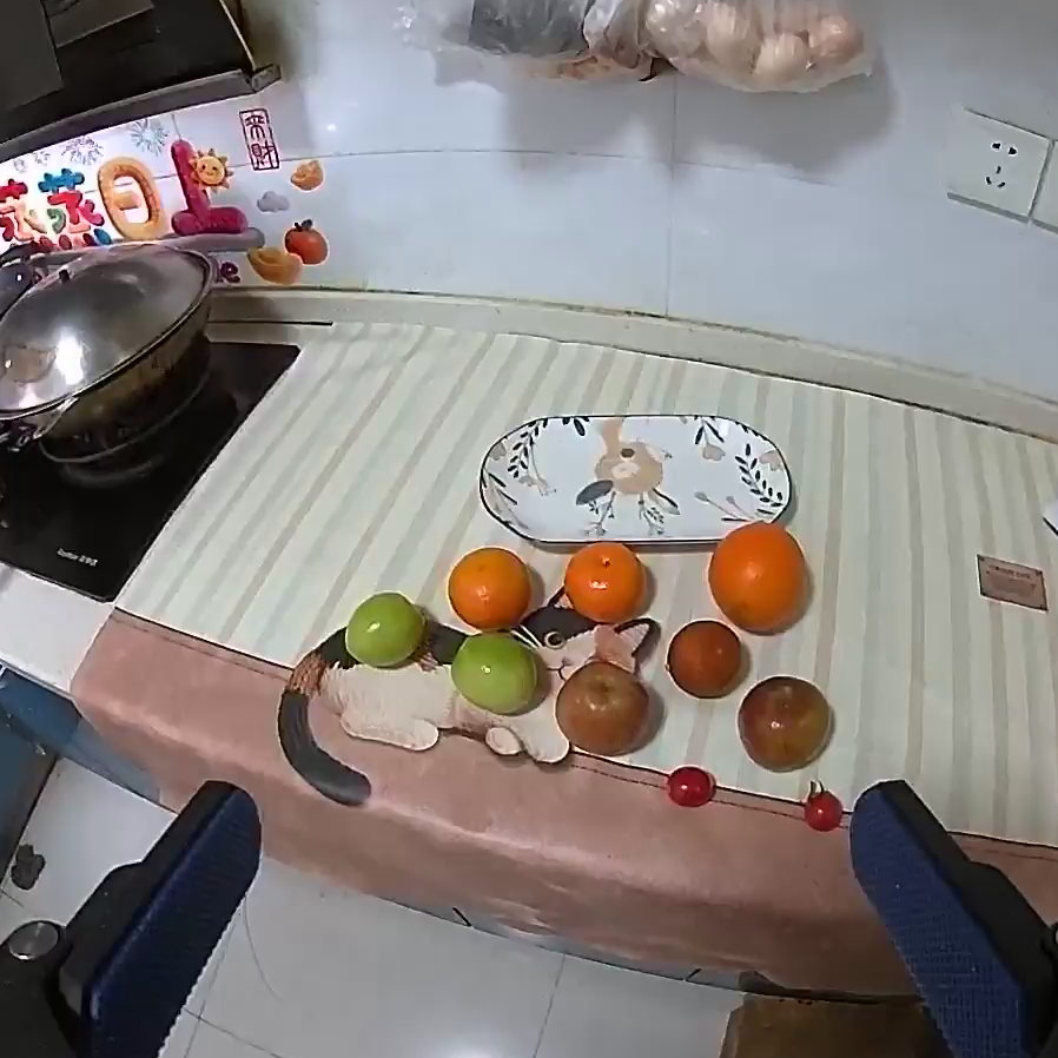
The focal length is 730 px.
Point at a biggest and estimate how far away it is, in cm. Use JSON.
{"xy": [756, 574], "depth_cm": 52.2}
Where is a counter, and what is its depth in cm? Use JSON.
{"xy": [923, 528], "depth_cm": 62.1}
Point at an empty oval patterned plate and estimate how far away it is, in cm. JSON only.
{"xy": [637, 477], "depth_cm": 66.4}
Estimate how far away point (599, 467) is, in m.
0.673
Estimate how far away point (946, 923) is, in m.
0.080
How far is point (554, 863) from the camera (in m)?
0.464
